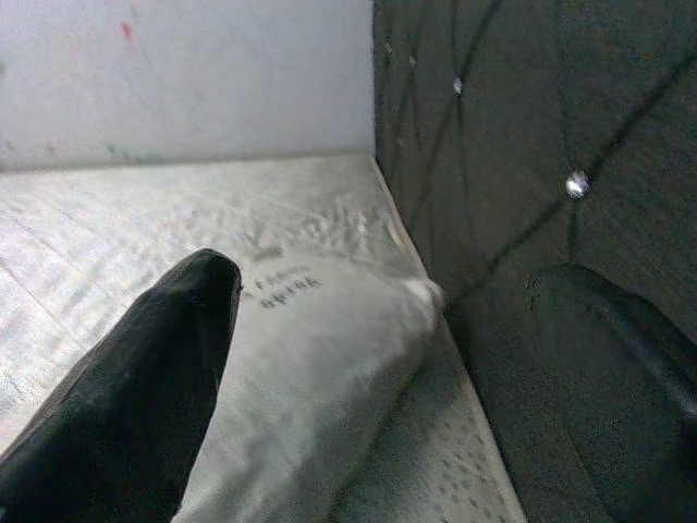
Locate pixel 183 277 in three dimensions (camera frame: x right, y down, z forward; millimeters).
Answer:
(-31, 4, 82)

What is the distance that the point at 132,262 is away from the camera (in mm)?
910

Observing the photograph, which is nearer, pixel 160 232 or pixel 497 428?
pixel 497 428

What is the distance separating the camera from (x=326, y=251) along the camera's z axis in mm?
929

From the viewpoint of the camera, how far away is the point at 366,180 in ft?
4.000

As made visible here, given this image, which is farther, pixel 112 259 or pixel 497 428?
pixel 112 259

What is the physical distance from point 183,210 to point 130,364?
1127mm

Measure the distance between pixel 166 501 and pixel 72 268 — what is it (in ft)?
3.212

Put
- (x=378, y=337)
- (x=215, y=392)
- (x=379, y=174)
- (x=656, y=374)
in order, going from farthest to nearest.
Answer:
(x=379, y=174) → (x=378, y=337) → (x=215, y=392) → (x=656, y=374)

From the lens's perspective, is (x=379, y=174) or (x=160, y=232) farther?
(x=379, y=174)

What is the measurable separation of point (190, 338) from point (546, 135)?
362mm

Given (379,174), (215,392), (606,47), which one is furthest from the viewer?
(379,174)

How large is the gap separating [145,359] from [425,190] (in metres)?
0.742

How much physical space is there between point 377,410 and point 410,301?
0.150 metres

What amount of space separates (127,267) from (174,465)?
36.17 inches

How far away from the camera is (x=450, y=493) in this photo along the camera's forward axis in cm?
47.0

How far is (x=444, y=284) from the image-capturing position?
69.5 centimetres

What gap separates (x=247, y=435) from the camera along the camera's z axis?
0.373 m

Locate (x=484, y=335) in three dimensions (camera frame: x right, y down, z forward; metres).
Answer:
(0.165, 0.097, 0.539)

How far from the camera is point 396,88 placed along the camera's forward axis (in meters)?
0.961

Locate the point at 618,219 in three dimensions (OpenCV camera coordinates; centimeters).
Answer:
(17.1, -2.2, 28.0)

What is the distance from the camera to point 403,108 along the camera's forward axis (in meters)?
0.913

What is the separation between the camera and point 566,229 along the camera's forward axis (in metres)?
0.340
